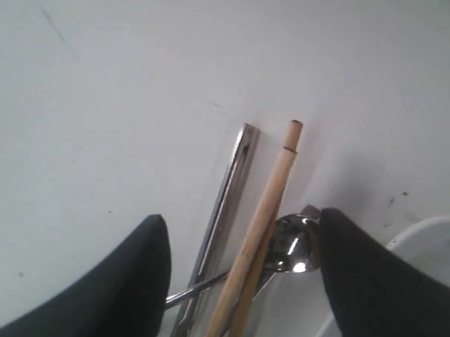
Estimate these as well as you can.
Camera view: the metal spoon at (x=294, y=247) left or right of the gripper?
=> right
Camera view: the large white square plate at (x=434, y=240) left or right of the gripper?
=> right
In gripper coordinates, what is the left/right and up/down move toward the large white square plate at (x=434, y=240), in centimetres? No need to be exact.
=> 10 cm to the right and 3 cm down
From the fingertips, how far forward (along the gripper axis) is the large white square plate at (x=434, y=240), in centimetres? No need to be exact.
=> 6 cm
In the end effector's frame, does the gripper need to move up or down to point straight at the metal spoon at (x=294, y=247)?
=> down
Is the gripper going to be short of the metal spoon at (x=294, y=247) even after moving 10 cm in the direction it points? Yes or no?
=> no
